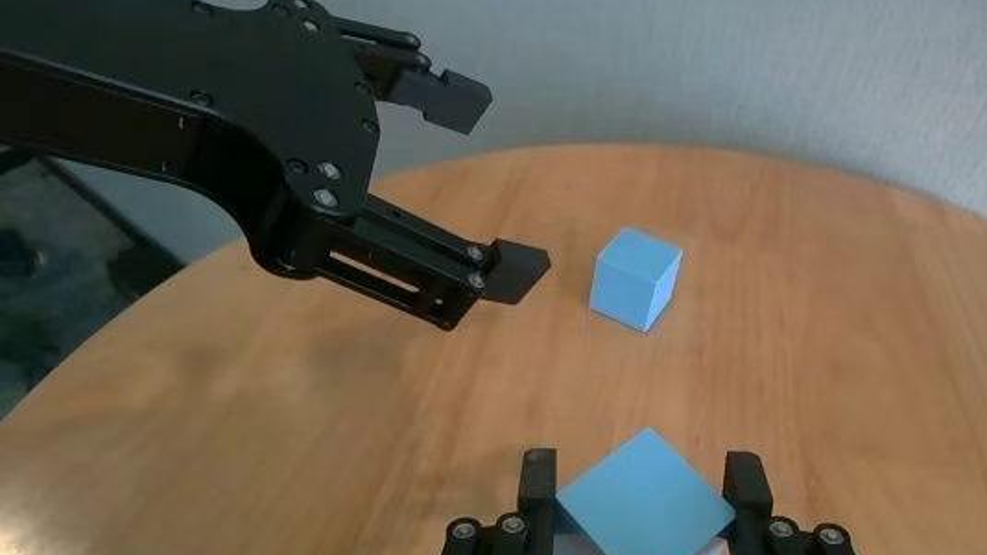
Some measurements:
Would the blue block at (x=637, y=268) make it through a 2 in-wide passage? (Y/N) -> Y
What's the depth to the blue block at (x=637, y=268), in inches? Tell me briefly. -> About 12.6 in from the camera.
